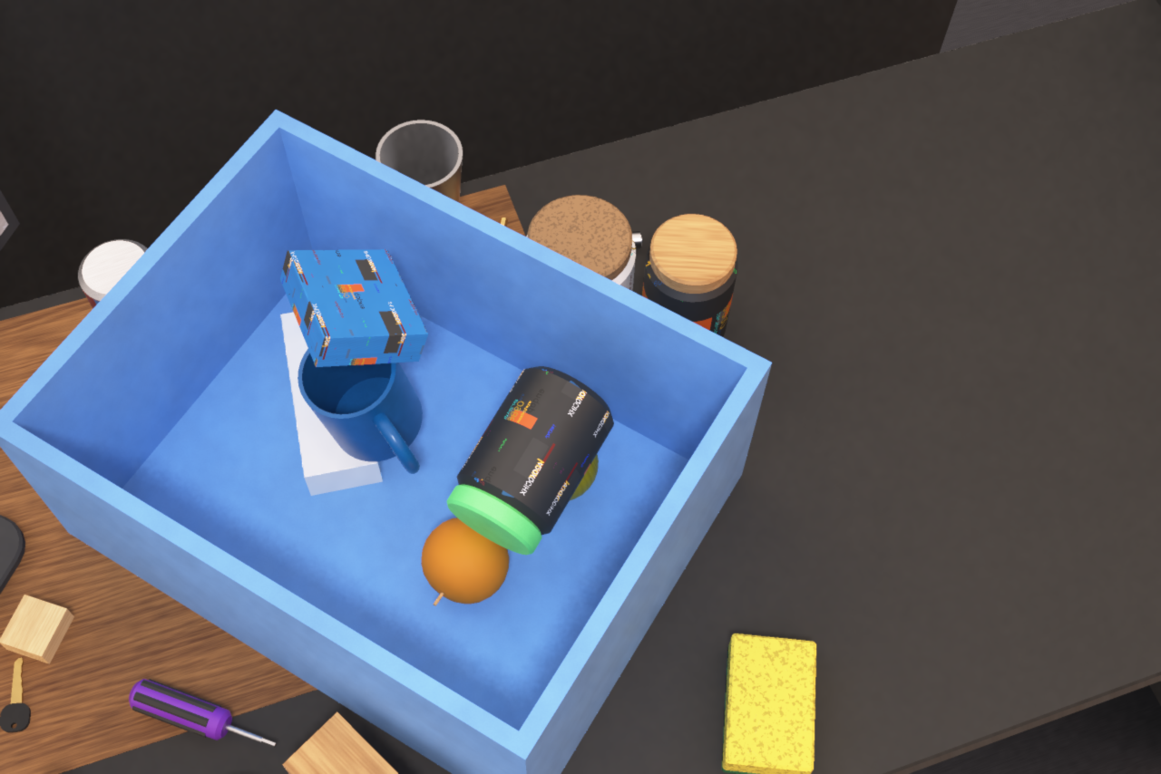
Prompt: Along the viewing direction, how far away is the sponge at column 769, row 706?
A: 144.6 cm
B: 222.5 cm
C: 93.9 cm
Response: C: 93.9 cm

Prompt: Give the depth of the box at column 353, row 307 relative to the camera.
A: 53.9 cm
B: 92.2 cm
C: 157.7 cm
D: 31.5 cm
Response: B: 92.2 cm

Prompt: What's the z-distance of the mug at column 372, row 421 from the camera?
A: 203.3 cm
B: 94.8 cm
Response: B: 94.8 cm

